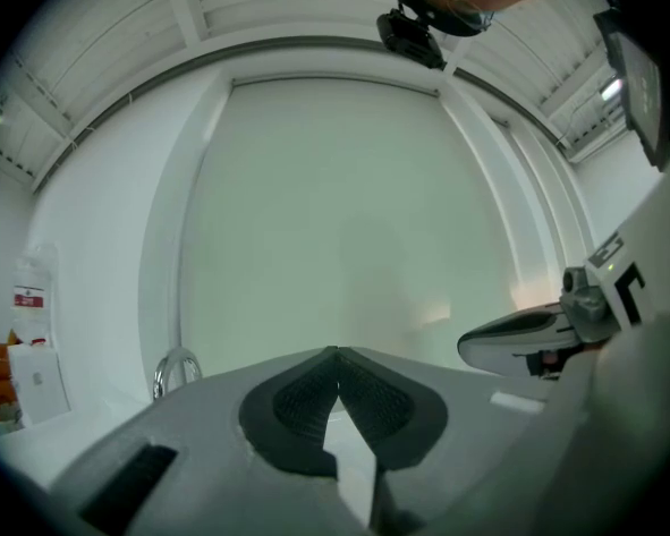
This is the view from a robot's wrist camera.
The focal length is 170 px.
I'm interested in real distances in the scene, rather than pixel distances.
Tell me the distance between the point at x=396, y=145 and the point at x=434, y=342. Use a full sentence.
The point at x=396, y=145 and the point at x=434, y=342 sit about 86.8 centimetres from each other.
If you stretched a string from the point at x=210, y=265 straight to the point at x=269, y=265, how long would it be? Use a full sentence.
The Euclidean distance from the point at x=210, y=265 to the point at x=269, y=265 measures 21.2 centimetres.
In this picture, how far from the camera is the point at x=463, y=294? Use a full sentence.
The depth of the point at x=463, y=294 is 57.2 centimetres.
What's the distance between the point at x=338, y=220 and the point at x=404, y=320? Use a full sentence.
From the point at x=338, y=220 to the point at x=404, y=320 it is 40.3 centimetres.
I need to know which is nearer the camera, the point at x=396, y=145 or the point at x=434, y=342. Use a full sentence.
Of the point at x=396, y=145 and the point at x=434, y=342, the camera is closer to the point at x=434, y=342.
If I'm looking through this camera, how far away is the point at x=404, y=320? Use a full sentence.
The point at x=404, y=320 is at a depth of 52.9 centimetres.
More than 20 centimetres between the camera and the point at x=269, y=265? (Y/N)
Y.
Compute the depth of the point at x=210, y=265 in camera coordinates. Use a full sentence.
Relative to the camera, the point at x=210, y=265 sits at a depth of 50.5 centimetres.
